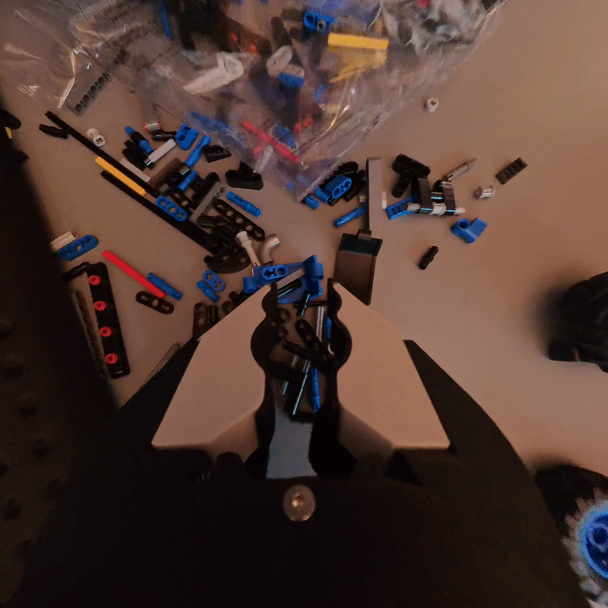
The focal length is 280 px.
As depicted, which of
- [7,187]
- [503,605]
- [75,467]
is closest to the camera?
[503,605]

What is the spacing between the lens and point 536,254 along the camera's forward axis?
6.91 inches

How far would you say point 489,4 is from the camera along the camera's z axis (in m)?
0.20

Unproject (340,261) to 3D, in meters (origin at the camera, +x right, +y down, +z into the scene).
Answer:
(0.023, -0.026, 0.171)

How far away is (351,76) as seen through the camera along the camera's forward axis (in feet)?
0.67

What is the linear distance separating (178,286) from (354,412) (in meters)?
0.14

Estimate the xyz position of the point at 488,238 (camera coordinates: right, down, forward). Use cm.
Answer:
(11.8, -4.1, 17.8)

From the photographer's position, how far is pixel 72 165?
0.603 ft

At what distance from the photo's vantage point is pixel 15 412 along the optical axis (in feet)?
0.46

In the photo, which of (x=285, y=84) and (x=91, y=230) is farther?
(x=285, y=84)

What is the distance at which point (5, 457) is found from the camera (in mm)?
136

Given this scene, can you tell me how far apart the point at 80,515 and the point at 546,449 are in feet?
0.70

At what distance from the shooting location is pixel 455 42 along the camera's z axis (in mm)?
199

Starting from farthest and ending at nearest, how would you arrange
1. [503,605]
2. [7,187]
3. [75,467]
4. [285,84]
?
[285,84]
[7,187]
[75,467]
[503,605]

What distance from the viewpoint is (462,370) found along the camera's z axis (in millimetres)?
165

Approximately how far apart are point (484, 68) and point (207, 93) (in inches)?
7.66

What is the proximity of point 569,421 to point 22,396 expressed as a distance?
0.986ft

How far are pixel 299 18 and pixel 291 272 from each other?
178 millimetres

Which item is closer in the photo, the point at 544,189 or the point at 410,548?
the point at 410,548

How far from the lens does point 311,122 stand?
0.20 metres

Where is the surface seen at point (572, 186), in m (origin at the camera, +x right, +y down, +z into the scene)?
(0.175, -0.076, 0.183)

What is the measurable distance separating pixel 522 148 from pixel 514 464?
0.21 metres
